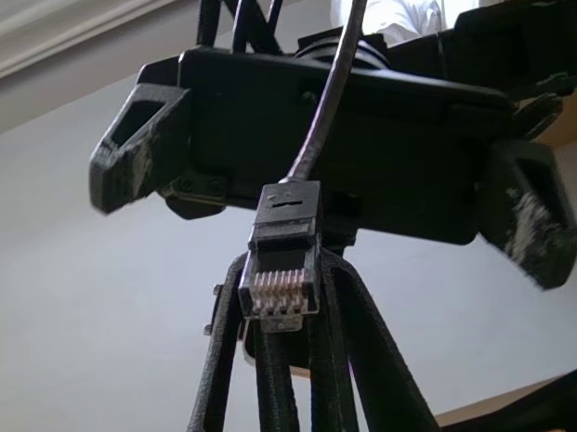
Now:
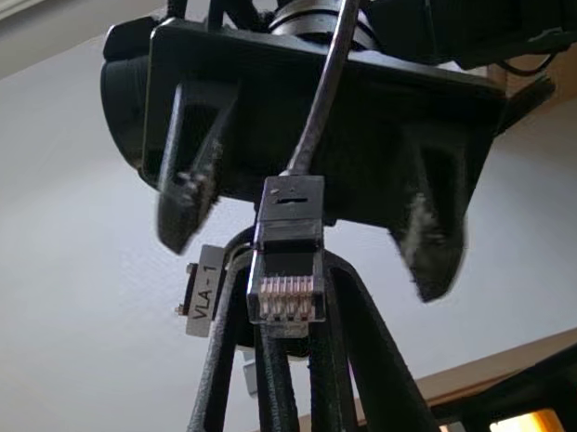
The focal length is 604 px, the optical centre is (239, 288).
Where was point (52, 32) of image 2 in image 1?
[76, 77]
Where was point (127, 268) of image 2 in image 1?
[145, 305]
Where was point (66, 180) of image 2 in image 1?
[87, 218]
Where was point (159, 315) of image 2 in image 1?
[176, 350]
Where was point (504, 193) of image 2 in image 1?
hidden
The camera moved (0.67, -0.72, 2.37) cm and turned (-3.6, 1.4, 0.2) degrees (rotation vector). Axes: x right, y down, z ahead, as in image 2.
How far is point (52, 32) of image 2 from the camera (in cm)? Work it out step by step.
In image 1: (76, 77)
Lens distortion: small
Without the rotation = (76, 77) rotated by (3.6, -1.4, -0.2) degrees = (55, 32)
Disparity in x = 55 - 52 = 3 px, too small to triangulate
Depth by eye ~ 239.7 cm
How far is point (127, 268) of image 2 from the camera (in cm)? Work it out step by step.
In image 1: (145, 305)
Lens distortion: small
Without the rotation = (145, 305) rotated by (3.6, -1.4, -0.2) degrees = (130, 267)
Disparity in x = 130 - 127 = 3 px, too small to triangulate
Depth by eye ~ 193.9 cm
